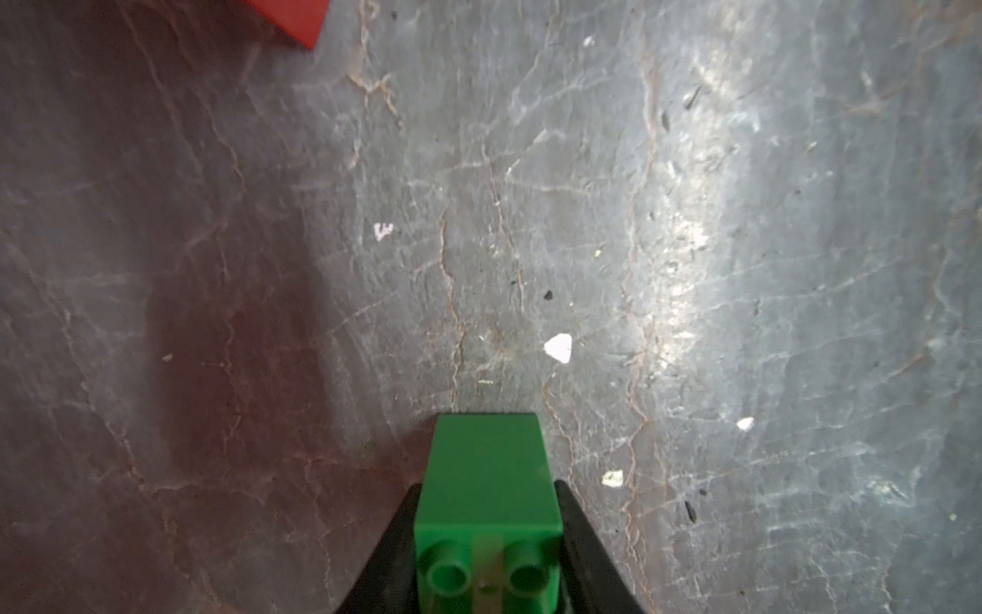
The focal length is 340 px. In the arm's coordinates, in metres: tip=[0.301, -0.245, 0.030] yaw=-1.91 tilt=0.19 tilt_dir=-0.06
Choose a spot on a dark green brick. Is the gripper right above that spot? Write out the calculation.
Dark green brick: pixel (486, 468)
Spot straight below the gripper: (487, 500)
Gap right in the picture ≈ 0.000 m
Gap up in the picture ≈ 0.016 m
Picture right, in the arm's axes = (cos(yaw), sin(yaw)) = (cos(-1.91), sin(-1.91)) = (-0.333, -0.943)
Picture up, in the arm's axes = (-sin(yaw), cos(yaw)) = (0.943, -0.333)
Move = gap right × picture right + gap up × picture up = 0.000 × (-0.333, -0.943) + 0.016 × (0.943, -0.333) = (0.015, -0.005) m
New position = tip + move = (0.301, -0.245) + (0.015, -0.005) = (0.316, -0.250) m
Distance to move = √(0.015² + (-0.005)²) = 0.016 m
Lined up (within 0.02 m)? 0.016 < 0.02, so yes
